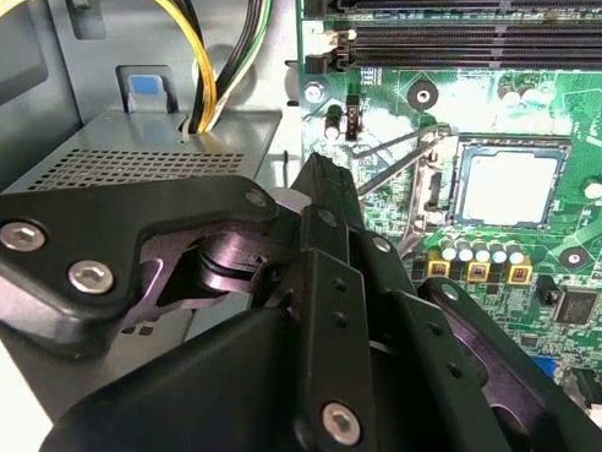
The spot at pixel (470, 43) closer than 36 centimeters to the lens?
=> Yes.
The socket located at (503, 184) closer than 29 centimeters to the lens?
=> Yes.
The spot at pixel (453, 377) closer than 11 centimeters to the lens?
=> Yes.
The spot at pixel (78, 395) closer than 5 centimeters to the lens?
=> No.
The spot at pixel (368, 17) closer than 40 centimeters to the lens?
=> Yes.
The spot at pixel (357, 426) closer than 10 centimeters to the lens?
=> Yes.
